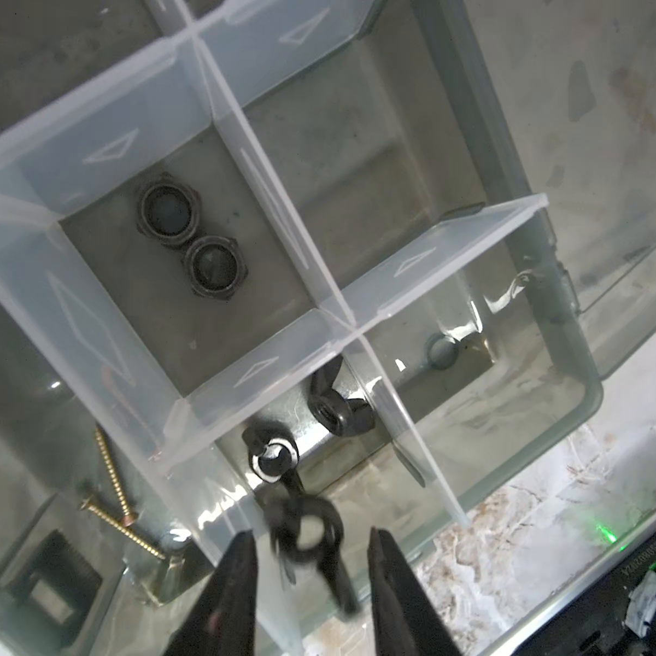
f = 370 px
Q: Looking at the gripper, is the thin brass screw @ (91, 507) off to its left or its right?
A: left
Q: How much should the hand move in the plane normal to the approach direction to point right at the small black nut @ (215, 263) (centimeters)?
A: left by 3, then up by 5
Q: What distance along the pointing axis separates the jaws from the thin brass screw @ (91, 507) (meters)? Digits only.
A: 0.04
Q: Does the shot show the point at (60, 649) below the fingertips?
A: yes
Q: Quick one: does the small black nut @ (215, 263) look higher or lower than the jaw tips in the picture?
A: higher
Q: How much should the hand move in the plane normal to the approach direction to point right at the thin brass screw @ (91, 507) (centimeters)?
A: left by 9, then down by 3
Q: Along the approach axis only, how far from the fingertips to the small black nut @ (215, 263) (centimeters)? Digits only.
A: 7
